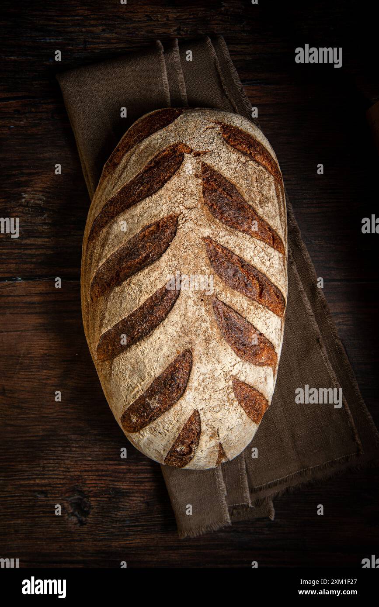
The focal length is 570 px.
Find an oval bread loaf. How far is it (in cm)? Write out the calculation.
Position in the image: (188, 283)
Edges: (186, 467), (190, 110)
Span in pixels = √((190 - 186)² + (467 - 110)²) = 357 px
Physical span ≈ 27.5 cm
Distance = focal length · physical span / span in pixels = 570 · 27.5 / 357 = 43.9 cm
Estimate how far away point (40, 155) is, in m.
0.54
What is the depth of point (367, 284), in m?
0.54
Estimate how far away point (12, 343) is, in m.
0.53
